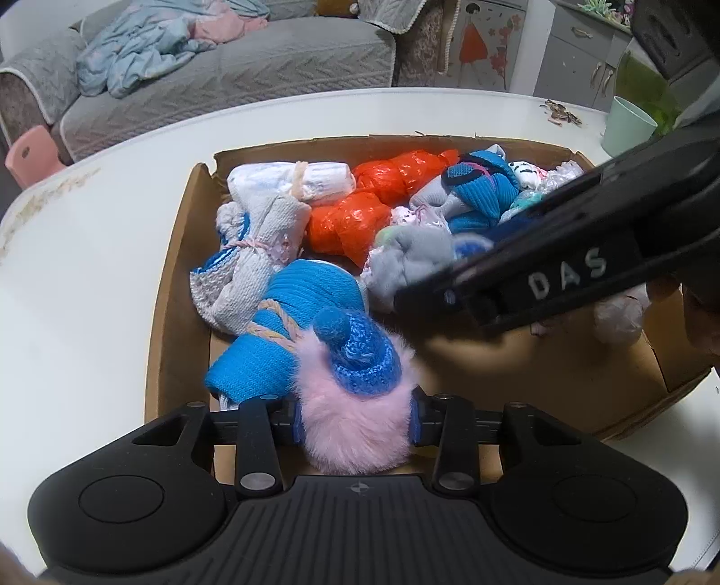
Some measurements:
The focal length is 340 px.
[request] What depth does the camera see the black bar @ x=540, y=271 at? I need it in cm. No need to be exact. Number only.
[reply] 7
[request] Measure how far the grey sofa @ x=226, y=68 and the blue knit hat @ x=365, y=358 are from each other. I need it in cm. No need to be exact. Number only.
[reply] 106
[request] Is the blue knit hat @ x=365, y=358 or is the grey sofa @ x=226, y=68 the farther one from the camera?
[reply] grey sofa
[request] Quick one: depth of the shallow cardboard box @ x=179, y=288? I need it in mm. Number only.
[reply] 159
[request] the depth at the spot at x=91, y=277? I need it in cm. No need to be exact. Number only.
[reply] 22
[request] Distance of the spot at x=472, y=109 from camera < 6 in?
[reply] nope
